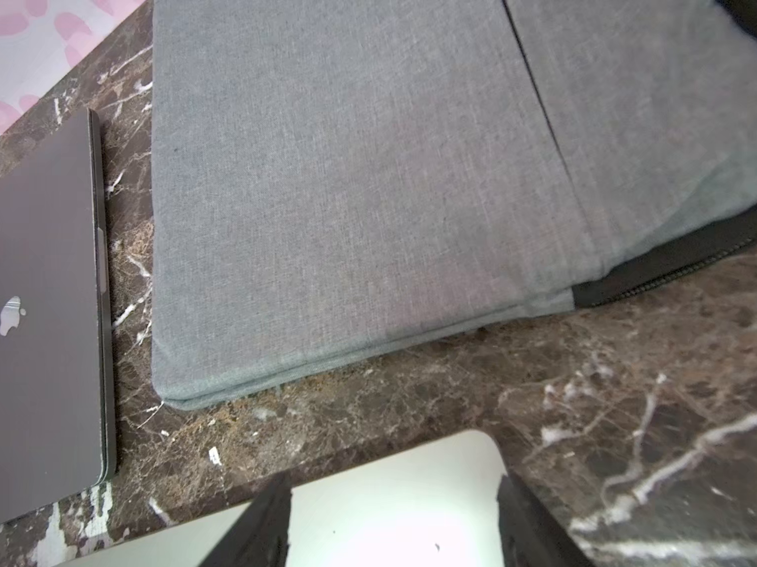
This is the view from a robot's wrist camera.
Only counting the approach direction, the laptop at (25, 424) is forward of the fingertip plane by 121 mm.
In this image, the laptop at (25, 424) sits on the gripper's left.
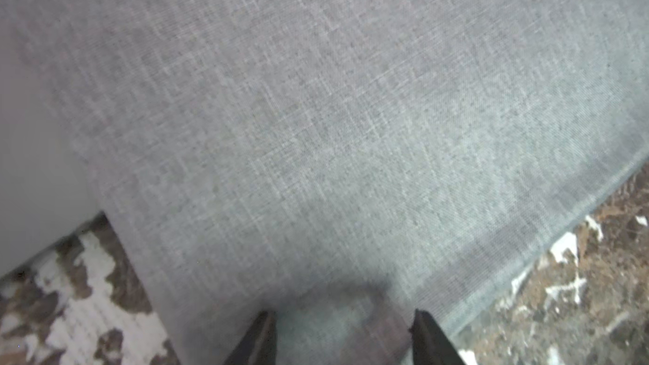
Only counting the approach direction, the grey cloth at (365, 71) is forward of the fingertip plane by 43 mm.
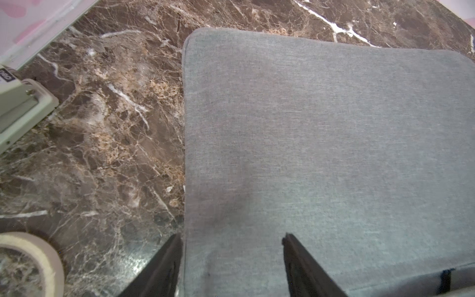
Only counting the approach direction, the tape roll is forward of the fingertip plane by 18 mm.
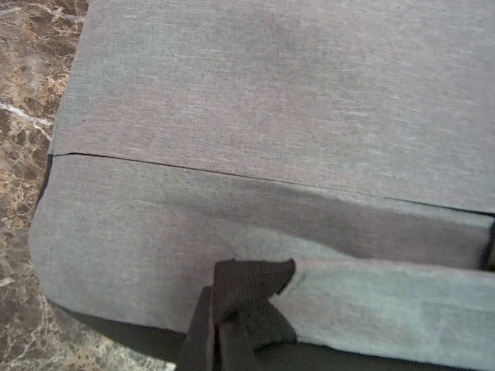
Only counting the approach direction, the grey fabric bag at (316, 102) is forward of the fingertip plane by 58 mm.
